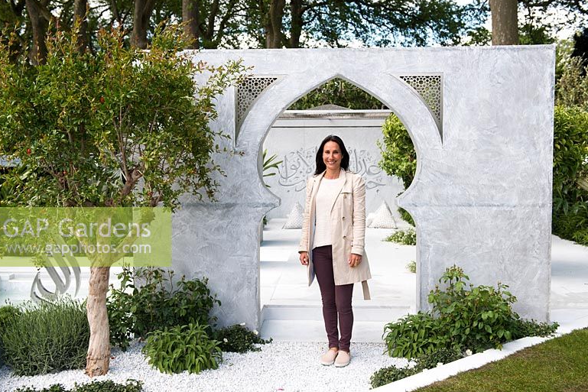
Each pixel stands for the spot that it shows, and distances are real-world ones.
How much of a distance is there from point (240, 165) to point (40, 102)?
1.84 m

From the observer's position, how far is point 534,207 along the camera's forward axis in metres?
5.33

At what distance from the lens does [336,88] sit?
73.0 feet

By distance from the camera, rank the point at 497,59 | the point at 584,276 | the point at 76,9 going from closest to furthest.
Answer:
the point at 497,59, the point at 584,276, the point at 76,9

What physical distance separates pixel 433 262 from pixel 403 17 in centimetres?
1515

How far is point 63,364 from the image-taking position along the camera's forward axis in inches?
188

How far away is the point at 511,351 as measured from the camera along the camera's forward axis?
482cm

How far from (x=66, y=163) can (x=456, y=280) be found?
339cm

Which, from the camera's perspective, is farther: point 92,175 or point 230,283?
point 230,283

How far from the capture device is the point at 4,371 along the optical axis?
472 centimetres

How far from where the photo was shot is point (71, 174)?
4.28 m

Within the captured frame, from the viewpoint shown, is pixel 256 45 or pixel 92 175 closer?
pixel 92 175

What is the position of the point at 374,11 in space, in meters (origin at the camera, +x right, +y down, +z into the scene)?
(2.54, -5.85, 18.92)

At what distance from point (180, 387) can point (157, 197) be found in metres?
1.44

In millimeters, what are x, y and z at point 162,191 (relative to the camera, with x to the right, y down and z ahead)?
(-998, -35, 4547)

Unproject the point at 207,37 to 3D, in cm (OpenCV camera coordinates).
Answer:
(-260, -479, 1805)

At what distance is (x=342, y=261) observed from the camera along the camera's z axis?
4732 mm

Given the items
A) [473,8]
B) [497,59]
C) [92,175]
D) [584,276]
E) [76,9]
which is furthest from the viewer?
[473,8]

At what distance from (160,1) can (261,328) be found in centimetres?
1507

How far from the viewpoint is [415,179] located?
5.37 meters

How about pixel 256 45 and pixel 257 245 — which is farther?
pixel 256 45

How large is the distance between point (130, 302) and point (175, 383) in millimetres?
1072

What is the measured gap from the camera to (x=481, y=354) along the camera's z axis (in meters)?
4.75
